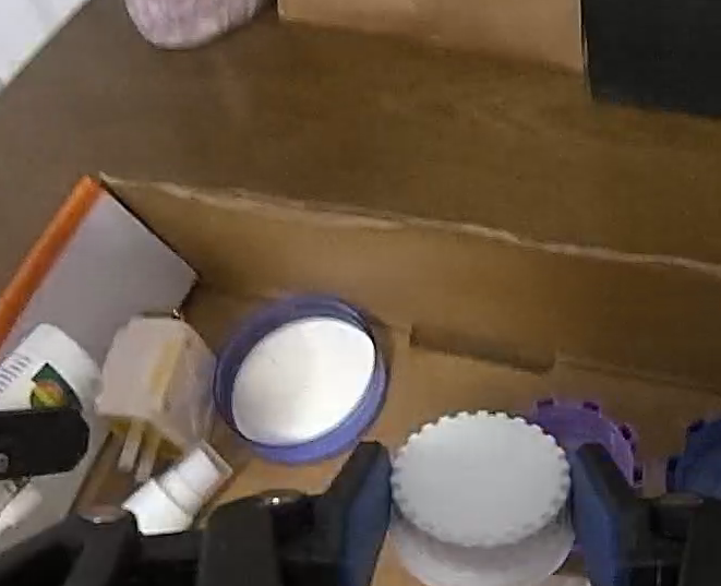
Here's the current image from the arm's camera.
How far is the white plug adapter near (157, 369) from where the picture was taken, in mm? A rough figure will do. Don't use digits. Three hundred four millimetres
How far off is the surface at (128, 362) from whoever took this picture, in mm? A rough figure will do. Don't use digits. Three hundred ten millimetres
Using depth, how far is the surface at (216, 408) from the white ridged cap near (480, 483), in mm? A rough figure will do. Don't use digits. One hundred ninety-eight millimetres
